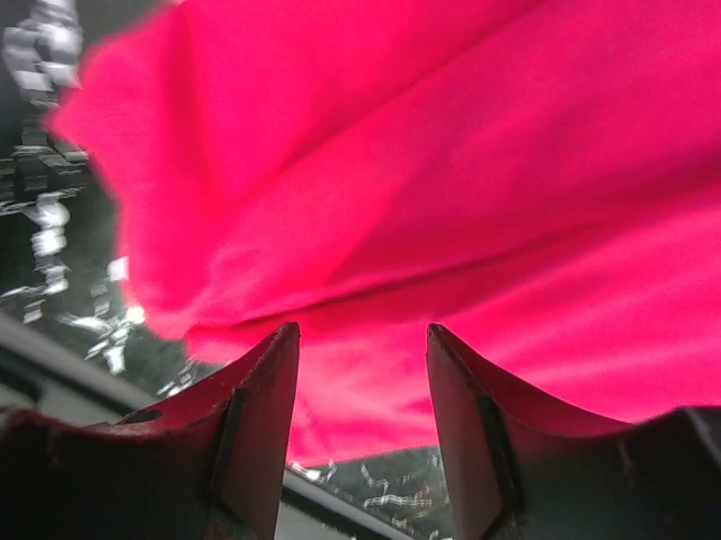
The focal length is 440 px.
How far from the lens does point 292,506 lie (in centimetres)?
28.9

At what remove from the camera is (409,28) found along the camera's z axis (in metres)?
0.113

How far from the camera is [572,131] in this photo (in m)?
0.119

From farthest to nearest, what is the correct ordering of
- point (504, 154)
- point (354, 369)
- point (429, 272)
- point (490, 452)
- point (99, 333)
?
point (99, 333) > point (354, 369) > point (429, 272) > point (504, 154) > point (490, 452)

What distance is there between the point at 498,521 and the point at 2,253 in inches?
9.10

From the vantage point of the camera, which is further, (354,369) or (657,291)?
(354,369)

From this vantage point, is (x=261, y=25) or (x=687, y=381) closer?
(x=261, y=25)

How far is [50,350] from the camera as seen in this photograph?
23.6cm

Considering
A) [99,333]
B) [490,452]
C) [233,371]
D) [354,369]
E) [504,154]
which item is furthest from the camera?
[99,333]

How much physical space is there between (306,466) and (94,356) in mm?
127

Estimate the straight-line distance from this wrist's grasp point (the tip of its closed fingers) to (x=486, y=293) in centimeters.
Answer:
4.6

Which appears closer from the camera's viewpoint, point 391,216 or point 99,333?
point 391,216

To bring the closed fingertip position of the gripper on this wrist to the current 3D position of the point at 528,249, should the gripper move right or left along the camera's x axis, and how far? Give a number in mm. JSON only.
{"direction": "right", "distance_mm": 54}

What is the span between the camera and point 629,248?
0.432 feet

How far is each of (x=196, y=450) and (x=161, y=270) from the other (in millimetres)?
105

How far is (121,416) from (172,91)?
0.699 ft

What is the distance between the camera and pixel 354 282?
0.158 meters

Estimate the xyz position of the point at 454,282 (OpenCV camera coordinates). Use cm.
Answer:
(3.1, 0.3, 15.3)

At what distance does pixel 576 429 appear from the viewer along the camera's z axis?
6.3cm

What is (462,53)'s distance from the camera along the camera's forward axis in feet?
0.372

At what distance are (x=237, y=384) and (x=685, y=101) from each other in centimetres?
13.0

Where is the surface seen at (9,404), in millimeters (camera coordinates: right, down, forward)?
(-212, 78, 261)

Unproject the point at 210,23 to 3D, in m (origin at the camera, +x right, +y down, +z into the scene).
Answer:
(-0.043, -0.070, 0.121)

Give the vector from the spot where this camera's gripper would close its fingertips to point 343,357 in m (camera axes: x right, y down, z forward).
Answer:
(-0.008, 0.016, 0.039)

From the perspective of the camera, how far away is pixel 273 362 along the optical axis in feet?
0.362

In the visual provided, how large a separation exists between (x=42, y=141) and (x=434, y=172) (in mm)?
143

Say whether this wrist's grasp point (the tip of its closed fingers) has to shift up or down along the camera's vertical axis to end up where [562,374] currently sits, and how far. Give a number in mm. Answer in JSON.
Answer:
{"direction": "down", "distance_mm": 20}
